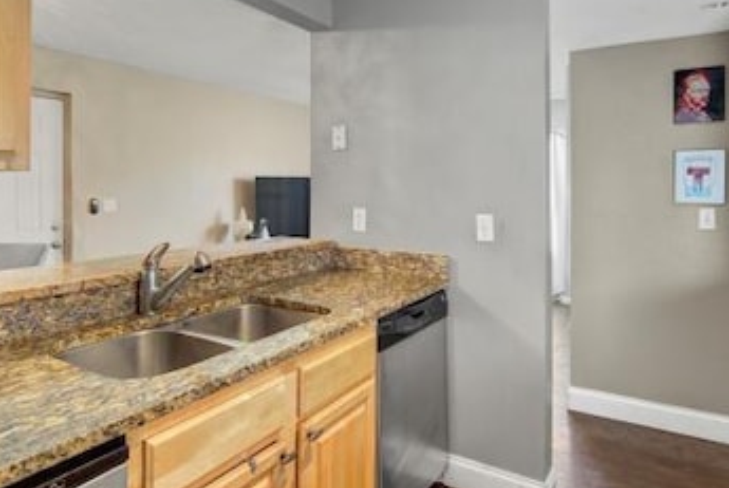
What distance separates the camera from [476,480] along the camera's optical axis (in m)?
2.42

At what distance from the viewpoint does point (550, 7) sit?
2.26 metres

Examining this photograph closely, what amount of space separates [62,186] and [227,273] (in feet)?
9.91

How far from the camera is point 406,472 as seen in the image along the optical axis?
2.12m

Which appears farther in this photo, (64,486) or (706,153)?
(706,153)

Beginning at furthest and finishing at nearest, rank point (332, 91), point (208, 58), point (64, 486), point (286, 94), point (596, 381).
point (286, 94)
point (208, 58)
point (596, 381)
point (332, 91)
point (64, 486)

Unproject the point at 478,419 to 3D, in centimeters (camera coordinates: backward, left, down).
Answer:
(-242, -50, 76)

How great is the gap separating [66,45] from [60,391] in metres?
3.74

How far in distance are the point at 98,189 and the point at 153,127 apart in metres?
0.84

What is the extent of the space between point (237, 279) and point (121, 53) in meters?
3.10

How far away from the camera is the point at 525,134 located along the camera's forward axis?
220 cm

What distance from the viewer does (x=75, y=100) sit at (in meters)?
4.18

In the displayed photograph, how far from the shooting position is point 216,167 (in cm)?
581

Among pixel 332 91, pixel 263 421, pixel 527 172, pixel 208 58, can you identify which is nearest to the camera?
pixel 263 421

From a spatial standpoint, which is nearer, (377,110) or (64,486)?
(64,486)

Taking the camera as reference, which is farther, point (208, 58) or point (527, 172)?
point (208, 58)

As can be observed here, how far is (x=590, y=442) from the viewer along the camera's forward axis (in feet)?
9.51

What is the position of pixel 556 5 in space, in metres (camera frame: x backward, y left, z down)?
(-2.34, -0.88, -1.11)

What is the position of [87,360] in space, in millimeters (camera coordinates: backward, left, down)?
(-1514, 789, 319)

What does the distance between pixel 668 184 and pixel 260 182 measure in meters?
4.49

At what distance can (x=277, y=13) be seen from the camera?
2.40 meters

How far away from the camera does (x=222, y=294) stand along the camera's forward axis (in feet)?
6.69

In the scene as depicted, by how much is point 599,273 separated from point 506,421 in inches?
49.2
